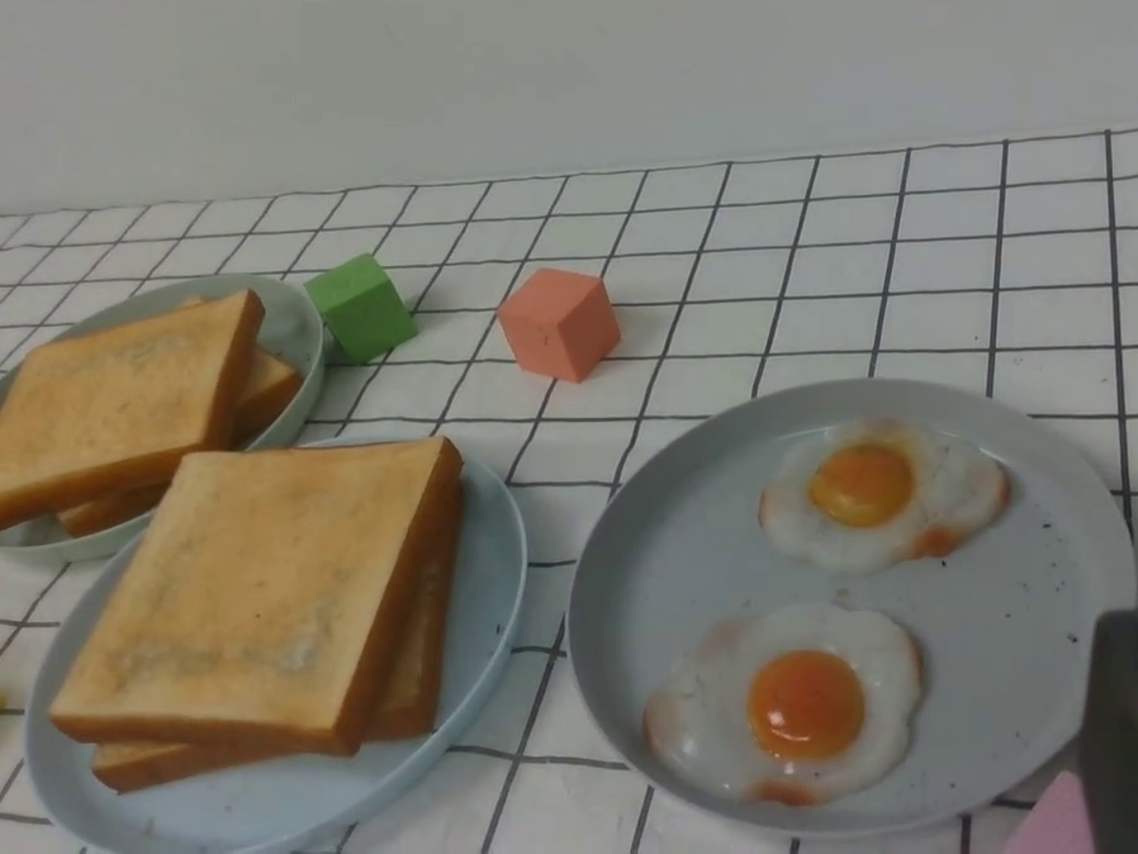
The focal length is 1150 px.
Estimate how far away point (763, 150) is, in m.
0.618
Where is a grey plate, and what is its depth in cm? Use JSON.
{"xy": [683, 570], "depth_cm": 41.6}
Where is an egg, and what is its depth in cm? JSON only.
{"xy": [779, 710], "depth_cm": 35.5}
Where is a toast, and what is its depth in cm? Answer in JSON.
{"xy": [238, 653], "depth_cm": 38.7}
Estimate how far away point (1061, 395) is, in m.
0.440
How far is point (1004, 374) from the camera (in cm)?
45.5
